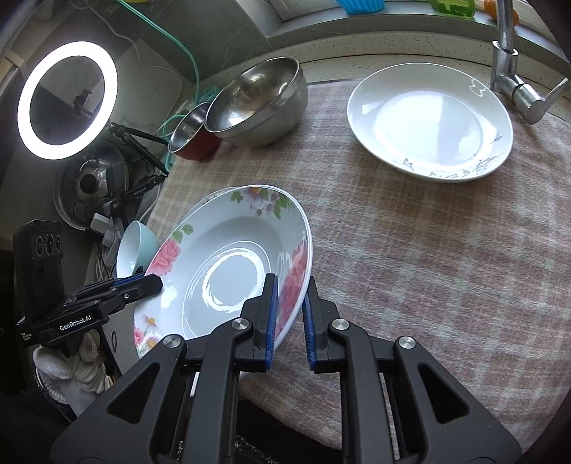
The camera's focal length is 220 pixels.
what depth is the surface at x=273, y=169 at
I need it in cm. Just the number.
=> 26.1
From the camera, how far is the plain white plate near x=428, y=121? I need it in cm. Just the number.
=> 18.2
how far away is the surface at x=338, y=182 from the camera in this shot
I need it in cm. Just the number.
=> 21.1
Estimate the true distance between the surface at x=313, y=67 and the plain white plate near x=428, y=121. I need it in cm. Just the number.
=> 30.2
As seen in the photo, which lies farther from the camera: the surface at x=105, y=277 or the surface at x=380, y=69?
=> surface at x=105, y=277
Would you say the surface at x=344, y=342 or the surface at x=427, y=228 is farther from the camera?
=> surface at x=427, y=228
